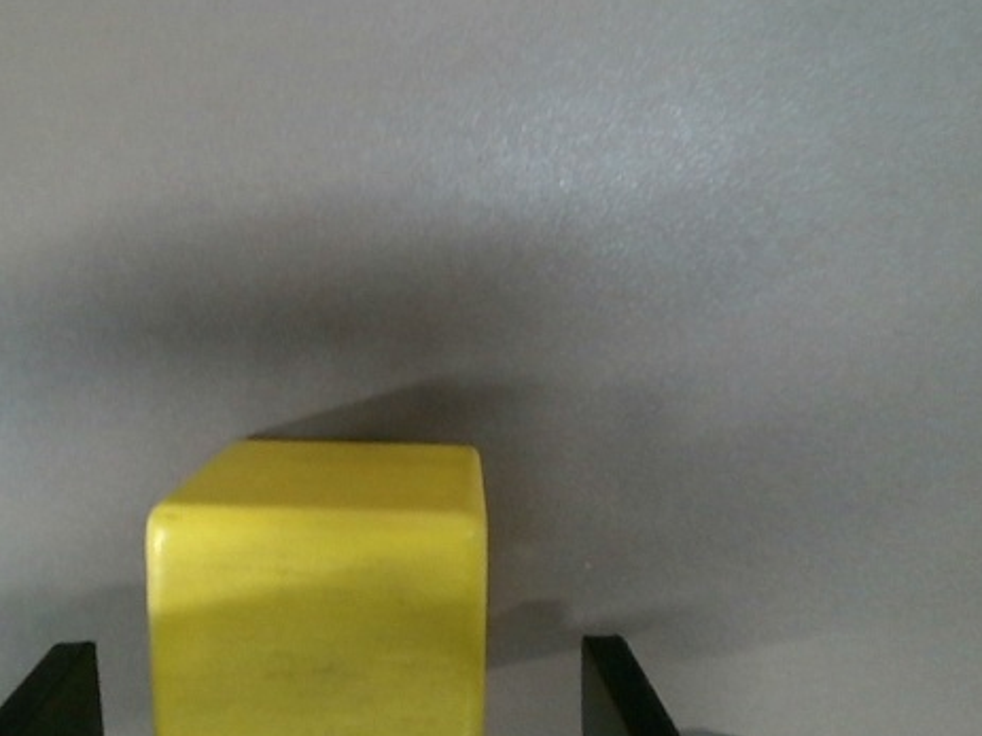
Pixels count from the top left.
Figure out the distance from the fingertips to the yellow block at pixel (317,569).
4.3 cm
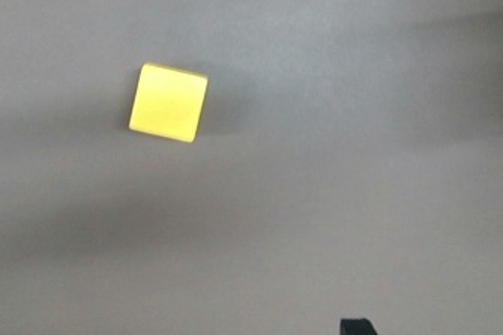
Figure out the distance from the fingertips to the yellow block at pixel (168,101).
28.5 cm
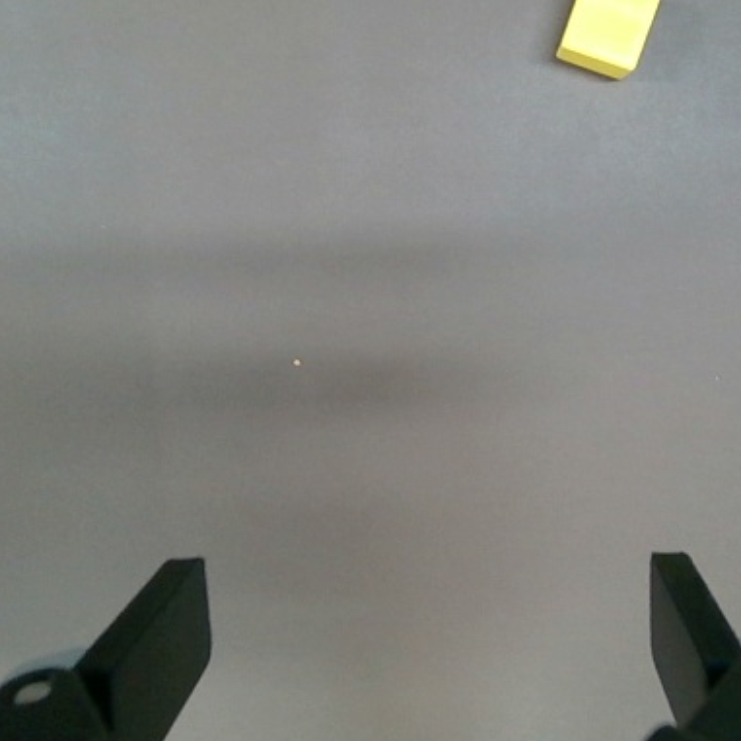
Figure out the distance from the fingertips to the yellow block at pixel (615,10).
40.5 cm
